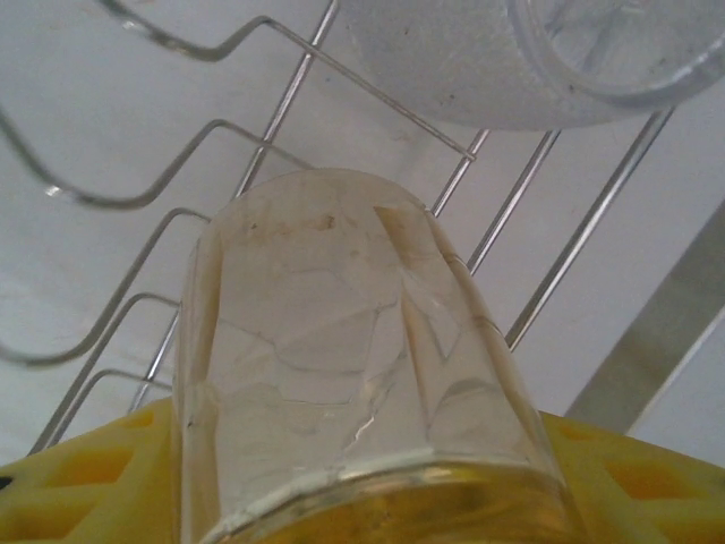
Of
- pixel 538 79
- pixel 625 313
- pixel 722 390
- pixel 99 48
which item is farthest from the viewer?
pixel 722 390

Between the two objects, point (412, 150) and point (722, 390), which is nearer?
point (412, 150)

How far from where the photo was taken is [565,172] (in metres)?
0.187

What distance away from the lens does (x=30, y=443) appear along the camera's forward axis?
7.06 inches

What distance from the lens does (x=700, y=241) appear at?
0.702 feet

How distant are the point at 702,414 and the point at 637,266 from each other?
11.7cm

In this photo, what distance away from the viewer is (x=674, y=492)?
0.219 feet

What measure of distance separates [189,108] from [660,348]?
0.250m

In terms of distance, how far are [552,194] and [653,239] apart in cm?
6.2

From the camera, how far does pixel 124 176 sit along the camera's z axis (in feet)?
0.500

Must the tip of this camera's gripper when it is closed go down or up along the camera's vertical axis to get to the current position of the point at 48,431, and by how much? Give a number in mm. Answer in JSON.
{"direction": "down", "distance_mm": 31}

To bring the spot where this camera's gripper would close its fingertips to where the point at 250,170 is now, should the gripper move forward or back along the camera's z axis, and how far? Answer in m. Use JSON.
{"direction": "forward", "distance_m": 0.066}

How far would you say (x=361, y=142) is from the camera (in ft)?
0.542

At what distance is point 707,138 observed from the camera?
19.5cm

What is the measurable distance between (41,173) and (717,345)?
323mm

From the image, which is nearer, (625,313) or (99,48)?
(99,48)

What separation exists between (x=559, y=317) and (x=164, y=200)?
7.08 inches

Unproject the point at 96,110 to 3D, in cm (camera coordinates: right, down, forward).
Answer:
(-8.6, -5.3, 14.4)

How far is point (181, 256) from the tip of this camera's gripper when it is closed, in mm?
106

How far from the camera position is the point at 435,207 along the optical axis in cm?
18.1

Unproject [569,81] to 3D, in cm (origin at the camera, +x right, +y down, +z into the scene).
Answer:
(3.6, -3.3, 7.6)

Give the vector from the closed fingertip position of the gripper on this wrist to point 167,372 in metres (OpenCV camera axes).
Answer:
(-0.080, 0.007, 0.085)

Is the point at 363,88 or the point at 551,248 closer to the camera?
the point at 363,88

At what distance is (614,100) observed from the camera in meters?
0.080

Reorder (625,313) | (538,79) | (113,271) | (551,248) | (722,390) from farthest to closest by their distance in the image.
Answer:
(722,390)
(625,313)
(551,248)
(113,271)
(538,79)

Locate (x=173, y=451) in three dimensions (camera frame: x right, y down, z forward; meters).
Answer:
(-0.031, 0.030, 0.073)

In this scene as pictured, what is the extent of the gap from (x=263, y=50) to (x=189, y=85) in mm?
27
